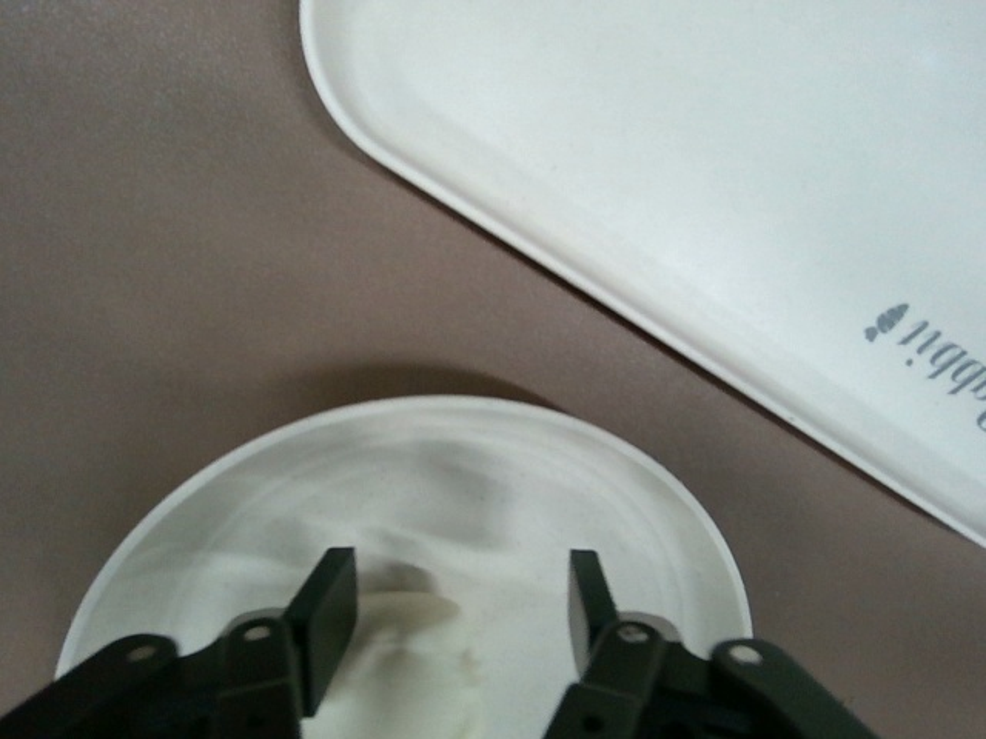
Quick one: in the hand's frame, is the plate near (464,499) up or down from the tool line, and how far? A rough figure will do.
27 mm up
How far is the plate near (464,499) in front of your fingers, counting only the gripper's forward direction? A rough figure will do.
6 mm
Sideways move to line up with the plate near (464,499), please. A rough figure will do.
1 mm right
